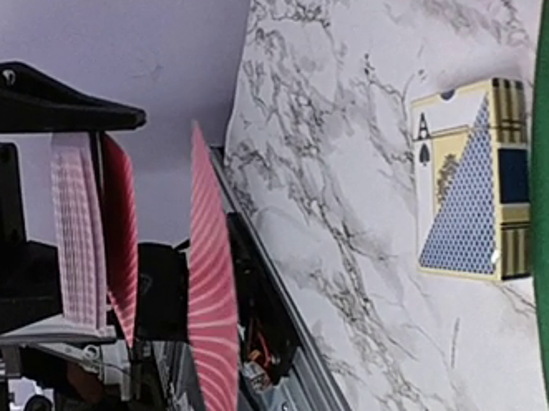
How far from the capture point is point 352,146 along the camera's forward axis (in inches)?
15.66

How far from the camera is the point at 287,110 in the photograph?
19.63 inches

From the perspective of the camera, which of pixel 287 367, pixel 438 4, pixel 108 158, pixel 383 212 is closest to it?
pixel 108 158

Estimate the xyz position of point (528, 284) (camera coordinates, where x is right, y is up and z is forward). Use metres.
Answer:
(0.117, -0.037, 0.246)

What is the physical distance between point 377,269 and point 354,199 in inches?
2.15

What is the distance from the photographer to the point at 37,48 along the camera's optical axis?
1.880ft

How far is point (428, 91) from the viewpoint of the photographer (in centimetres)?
31.4

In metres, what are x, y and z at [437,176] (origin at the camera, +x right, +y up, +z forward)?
(0.082, 0.014, 0.280)

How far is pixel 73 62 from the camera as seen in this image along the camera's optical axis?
0.598 meters

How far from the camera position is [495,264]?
24.2 cm

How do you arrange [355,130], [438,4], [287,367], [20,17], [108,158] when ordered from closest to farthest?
[108,158]
[438,4]
[355,130]
[287,367]
[20,17]

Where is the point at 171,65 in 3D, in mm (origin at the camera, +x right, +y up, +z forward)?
(-118, 162, 639)

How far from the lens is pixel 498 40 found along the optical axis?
25.8 cm

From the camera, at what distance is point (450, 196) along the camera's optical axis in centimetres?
26.9

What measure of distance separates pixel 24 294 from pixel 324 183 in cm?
27.3

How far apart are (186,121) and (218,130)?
1.70 inches

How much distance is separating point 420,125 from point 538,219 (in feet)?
0.270

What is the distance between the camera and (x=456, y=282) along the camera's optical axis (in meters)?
0.295

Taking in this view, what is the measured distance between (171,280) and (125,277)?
0.338m

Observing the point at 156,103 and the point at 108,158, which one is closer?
the point at 108,158

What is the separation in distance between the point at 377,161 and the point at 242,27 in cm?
33.9

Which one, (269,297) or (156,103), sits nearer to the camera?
(269,297)

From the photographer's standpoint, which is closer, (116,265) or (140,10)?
(116,265)
